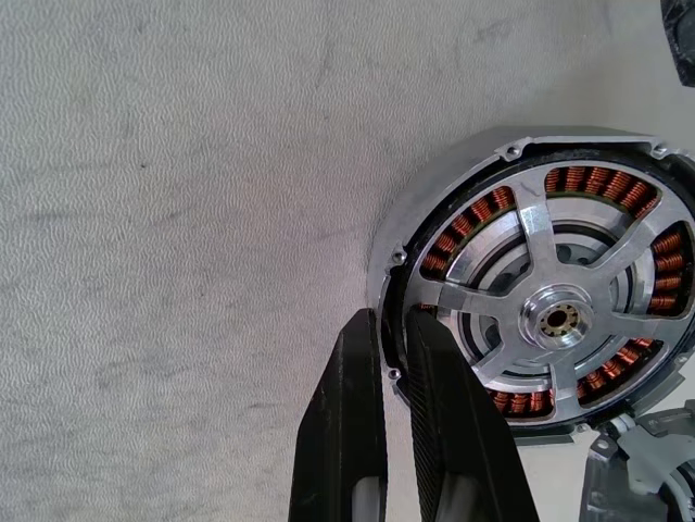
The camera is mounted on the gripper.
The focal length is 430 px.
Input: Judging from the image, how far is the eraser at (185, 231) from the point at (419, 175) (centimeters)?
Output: Eraser not visible.
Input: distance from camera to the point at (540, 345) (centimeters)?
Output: About 10.1 cm.
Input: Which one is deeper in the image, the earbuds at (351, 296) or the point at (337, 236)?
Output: Not in view.
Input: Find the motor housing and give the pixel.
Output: (434, 234)
